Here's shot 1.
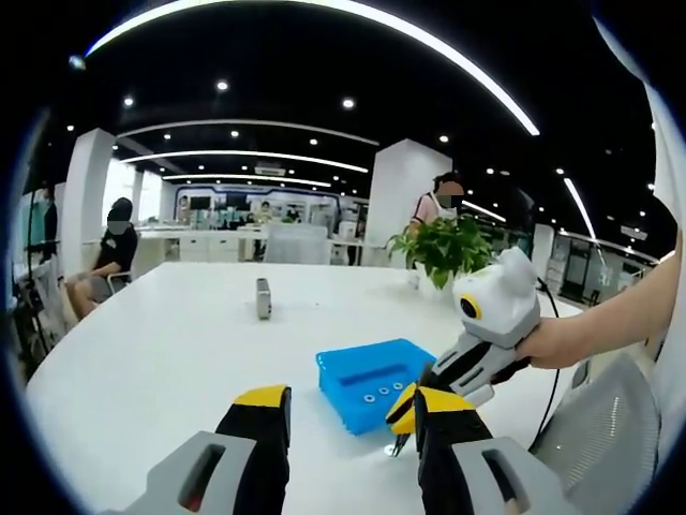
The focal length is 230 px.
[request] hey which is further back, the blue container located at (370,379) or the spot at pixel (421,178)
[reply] The spot at pixel (421,178), it's more distant.
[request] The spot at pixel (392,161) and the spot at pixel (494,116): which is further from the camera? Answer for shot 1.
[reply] The spot at pixel (392,161) is further away.
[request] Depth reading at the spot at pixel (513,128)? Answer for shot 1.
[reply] Roughly 1.97 m.
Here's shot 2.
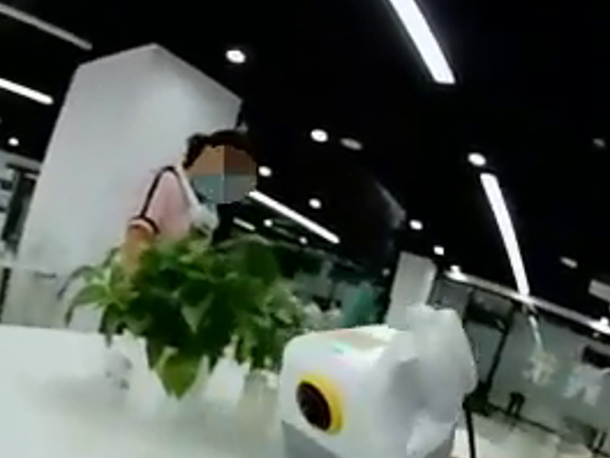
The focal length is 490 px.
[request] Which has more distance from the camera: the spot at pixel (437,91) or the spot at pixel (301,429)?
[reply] The spot at pixel (437,91), I'd say.
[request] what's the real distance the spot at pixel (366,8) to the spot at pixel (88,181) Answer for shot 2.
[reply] Somewhere around 2.13 m.
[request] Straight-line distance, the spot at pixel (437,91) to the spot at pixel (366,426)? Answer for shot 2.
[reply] roughly 3.53 m
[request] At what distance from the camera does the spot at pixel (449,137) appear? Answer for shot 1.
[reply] The camera is 2.85 m from the spot at pixel (449,137).
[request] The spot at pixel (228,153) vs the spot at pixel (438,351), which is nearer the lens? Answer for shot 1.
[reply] That's the spot at pixel (438,351).
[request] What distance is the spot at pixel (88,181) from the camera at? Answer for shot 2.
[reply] That's 3.13 m.
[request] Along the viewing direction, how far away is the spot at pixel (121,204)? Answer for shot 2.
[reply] That's 3.08 m.
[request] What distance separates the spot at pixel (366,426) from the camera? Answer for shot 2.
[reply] 0.18 m, roughly.
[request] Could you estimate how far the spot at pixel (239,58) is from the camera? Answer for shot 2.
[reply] The camera is 3.65 m from the spot at pixel (239,58).
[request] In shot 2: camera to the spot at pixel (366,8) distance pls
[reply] 2.75 m.
